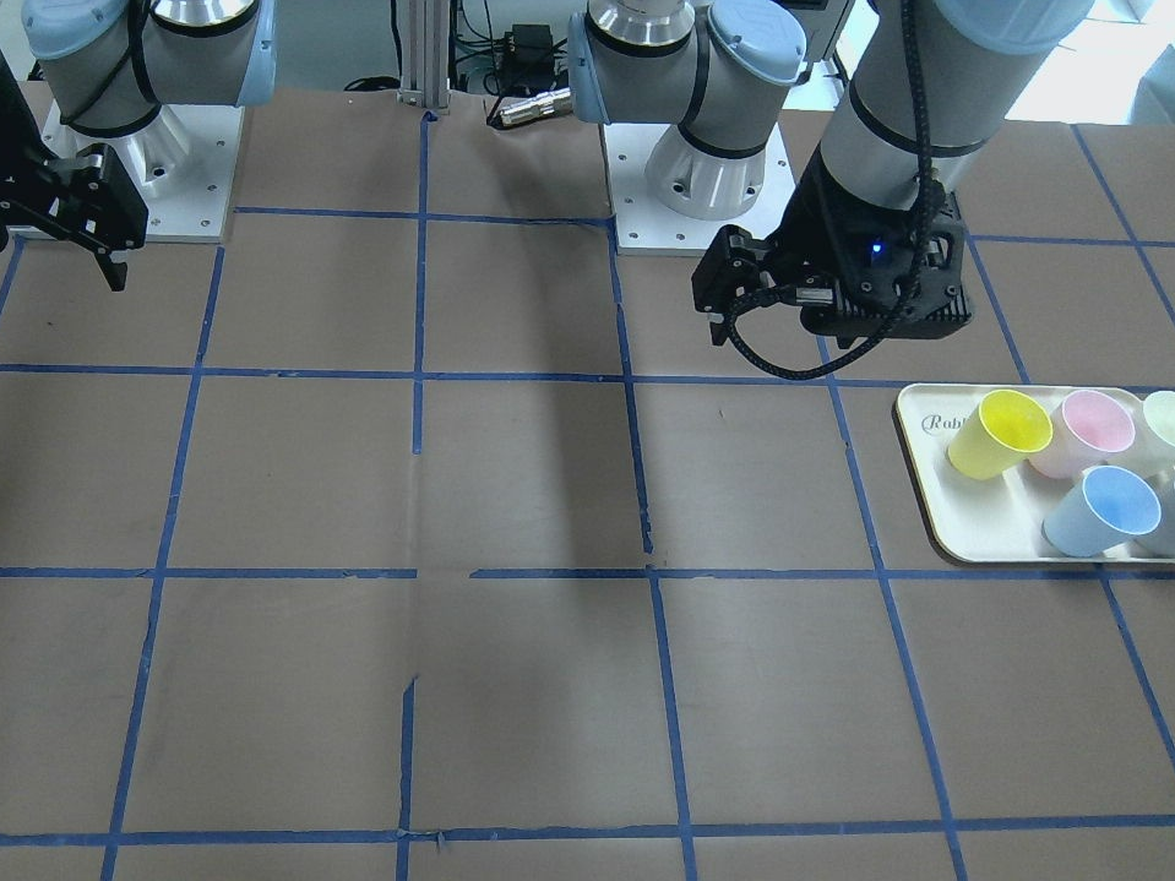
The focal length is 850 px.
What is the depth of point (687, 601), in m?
0.854
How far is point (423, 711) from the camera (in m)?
0.787
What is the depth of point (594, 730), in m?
0.785
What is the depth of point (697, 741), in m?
0.785
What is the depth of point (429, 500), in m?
0.898
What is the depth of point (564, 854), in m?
0.732
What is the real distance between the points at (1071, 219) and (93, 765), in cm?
133.4
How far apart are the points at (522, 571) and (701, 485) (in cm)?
21.9
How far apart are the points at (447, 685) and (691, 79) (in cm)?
69.5
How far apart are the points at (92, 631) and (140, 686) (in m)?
0.074
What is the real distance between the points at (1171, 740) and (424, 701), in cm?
70.5
